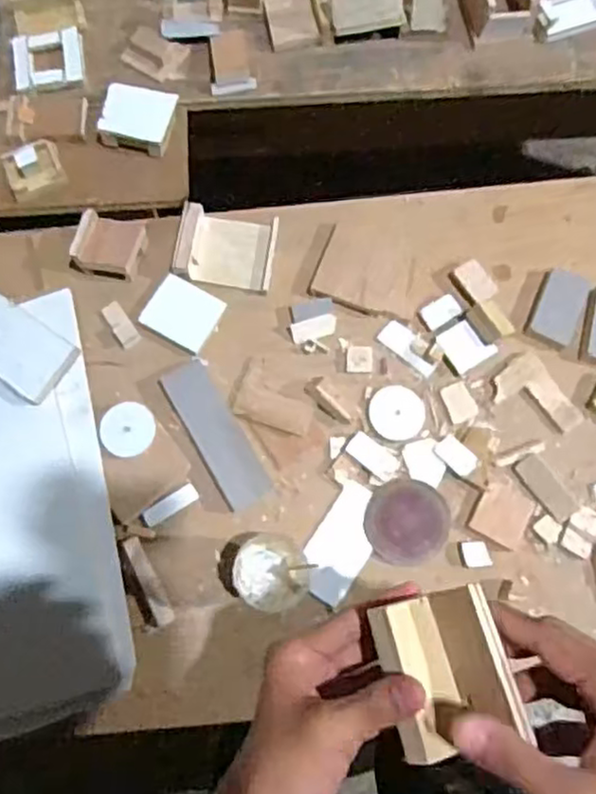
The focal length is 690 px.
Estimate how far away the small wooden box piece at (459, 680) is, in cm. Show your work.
Edge pixels: (400, 600), (450, 759)
Real span ≈ 9.1 cm
Span in the image = √((450 - 400)² + (759 - 600)²) = 167 px
Distance from the camera = focal length · real span / span in the image = 690 · 9.1 / 167 = 37.6 cm
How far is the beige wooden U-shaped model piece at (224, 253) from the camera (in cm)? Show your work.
Edge pixels: (176, 239), (274, 257)
Real span ≈ 10.8 cm
Span in the image = √((274 - 176)² + (257 - 239)²) = 100 px
Distance from the camera = focal length · real span / span in the image = 690 · 10.8 / 100 = 74.5 cm
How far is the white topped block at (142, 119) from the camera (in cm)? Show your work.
Edge pixels: (101, 111), (172, 126)
Real span ≈ 8.2 cm
Span in the image = √((172 - 101)² + (126 - 111)²) = 73 px
Distance from the camera = focal length · real span / span in the image = 690 · 8.2 / 73 = 77.5 cm
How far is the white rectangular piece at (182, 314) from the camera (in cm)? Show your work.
Edge pixels: (151, 296), (213, 332)
Real span ≈ 7.7 cm
Span in the image = √((213 - 151)² + (332 - 296)²) = 72 px
Distance from the camera = focal length · real span / span in the image = 690 · 7.7 / 72 = 73.8 cm
